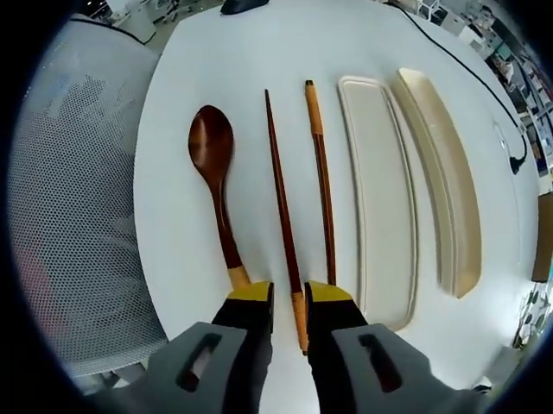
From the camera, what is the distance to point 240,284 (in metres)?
0.117

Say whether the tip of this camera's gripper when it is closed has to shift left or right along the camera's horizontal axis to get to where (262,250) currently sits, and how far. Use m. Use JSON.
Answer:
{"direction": "left", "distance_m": 0.028}

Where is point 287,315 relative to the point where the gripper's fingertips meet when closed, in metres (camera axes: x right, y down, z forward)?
(-0.010, 0.031, -0.009)

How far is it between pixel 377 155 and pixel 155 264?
215mm

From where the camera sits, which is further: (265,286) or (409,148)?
(409,148)

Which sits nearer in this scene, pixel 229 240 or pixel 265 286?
pixel 265 286

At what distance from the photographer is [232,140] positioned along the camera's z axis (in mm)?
133

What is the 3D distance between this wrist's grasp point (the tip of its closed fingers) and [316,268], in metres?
0.013

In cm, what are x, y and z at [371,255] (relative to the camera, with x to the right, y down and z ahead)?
(6.6, 4.2, 12.4)

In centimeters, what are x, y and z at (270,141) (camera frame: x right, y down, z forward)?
(-1.3, -4.8, 14.0)

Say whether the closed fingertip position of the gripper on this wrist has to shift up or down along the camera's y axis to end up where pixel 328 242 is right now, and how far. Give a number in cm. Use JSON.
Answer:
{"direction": "up", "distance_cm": 2.6}

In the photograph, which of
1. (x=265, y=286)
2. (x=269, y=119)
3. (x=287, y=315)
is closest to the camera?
(x=265, y=286)

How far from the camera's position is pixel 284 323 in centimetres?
11.8

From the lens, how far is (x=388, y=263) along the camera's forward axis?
0.402 feet

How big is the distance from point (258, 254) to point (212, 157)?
0.263 feet

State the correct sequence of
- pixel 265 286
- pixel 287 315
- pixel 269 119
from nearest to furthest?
pixel 265 286
pixel 287 315
pixel 269 119

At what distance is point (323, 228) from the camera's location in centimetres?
12.9

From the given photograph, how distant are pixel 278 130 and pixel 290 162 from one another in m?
0.030

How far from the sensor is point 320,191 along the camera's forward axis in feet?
0.436

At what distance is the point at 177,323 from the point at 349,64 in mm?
322

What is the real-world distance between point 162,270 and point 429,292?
245 mm

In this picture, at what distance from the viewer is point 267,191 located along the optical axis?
13.4 centimetres

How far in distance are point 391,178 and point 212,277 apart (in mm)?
164

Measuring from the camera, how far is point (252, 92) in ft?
0.495

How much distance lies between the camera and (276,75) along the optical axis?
0.154m

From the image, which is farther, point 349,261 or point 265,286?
point 349,261

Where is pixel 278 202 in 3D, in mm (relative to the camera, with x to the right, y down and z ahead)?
(-5, 1, 132)
